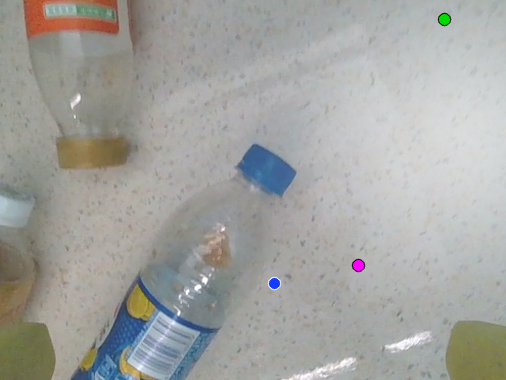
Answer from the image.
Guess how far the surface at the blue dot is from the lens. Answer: 253 mm
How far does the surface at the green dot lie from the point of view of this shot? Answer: 241 mm
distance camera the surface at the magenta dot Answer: 248 mm
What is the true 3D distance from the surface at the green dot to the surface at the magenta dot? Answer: 157 mm
